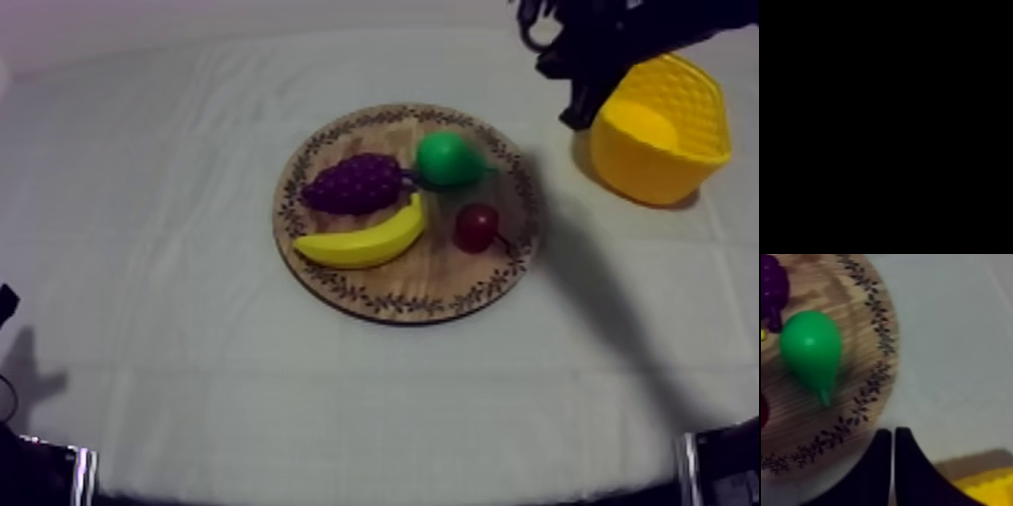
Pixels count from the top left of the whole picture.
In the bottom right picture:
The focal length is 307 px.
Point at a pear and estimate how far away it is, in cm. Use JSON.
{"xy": [813, 350], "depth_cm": 26.5}
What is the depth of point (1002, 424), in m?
0.407
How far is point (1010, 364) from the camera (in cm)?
43.0
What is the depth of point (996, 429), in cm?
40.1
